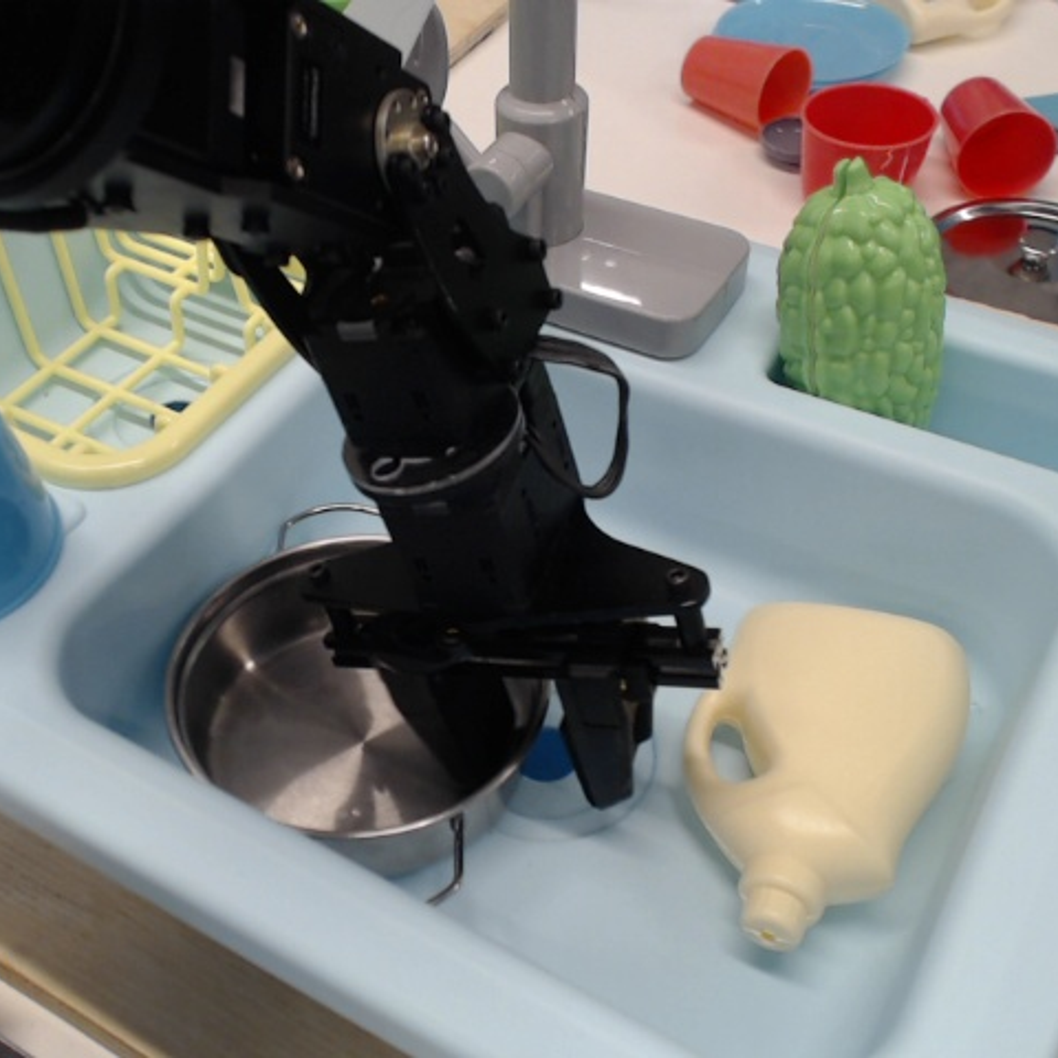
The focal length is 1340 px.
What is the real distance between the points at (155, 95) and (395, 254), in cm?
9.4
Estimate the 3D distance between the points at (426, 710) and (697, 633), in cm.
7.2
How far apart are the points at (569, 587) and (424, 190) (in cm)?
10.3
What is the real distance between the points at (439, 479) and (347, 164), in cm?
7.3
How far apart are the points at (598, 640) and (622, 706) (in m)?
0.02
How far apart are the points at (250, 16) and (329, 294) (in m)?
0.07
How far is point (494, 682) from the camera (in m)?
0.36
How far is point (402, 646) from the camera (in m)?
0.33
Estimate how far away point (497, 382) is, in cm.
27.0
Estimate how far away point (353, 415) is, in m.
0.28
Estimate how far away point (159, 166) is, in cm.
19.1
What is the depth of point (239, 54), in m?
0.20
